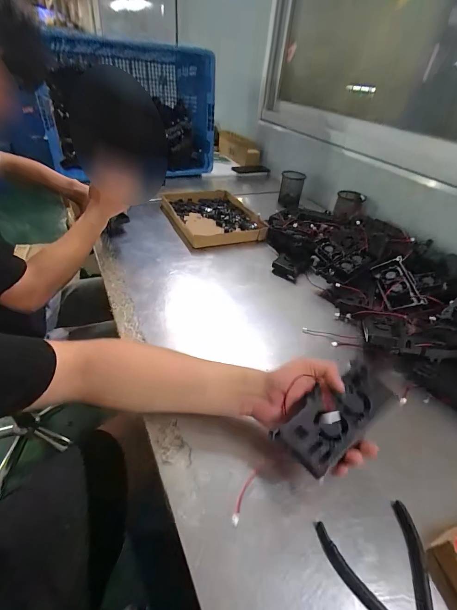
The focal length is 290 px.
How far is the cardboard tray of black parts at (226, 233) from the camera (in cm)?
91.5
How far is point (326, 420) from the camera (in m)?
0.326
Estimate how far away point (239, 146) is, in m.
1.424
